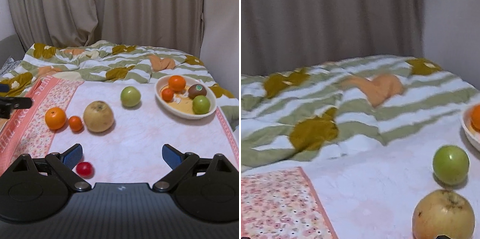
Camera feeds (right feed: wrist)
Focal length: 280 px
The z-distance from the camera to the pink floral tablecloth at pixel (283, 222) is 32.6 cm.
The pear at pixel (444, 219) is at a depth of 25.8 cm.
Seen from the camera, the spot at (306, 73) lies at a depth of 126.1 cm.
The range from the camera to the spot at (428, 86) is 108.9 cm.
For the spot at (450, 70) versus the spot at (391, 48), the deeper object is the spot at (391, 48).
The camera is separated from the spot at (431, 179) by 38.6 cm.
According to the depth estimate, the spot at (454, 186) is 37.3 cm from the camera.
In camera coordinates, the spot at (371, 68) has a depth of 130.5 cm.
